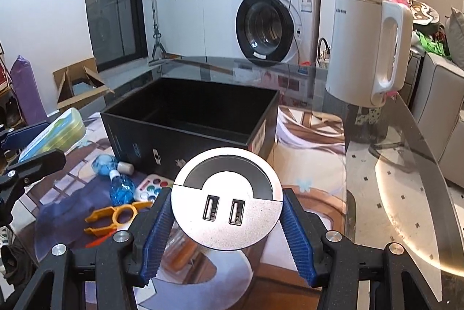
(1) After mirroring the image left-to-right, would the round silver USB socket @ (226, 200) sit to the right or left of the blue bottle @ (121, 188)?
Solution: left
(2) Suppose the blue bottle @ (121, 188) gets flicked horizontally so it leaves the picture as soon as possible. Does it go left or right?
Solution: left
